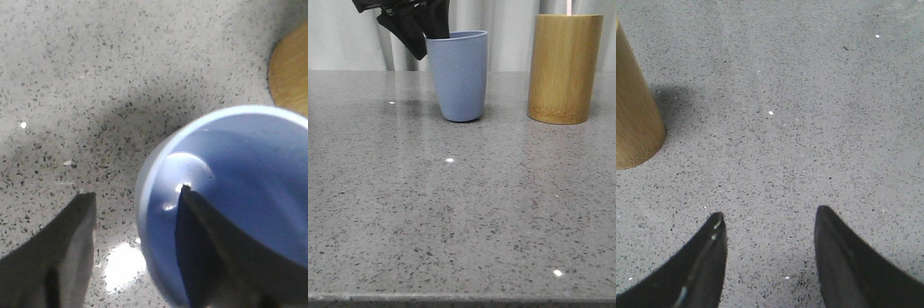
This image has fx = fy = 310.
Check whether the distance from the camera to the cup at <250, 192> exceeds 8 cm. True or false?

True.

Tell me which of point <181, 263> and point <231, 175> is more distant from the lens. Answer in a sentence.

Point <231, 175> sits farther back.

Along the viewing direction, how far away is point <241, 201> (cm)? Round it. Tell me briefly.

Roughly 18 cm.

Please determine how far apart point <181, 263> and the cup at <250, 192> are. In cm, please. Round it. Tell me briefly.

About 7 cm, straight-line.

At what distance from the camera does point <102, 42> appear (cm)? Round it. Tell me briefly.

Looks like 21 cm.

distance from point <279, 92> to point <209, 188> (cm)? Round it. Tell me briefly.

8 cm

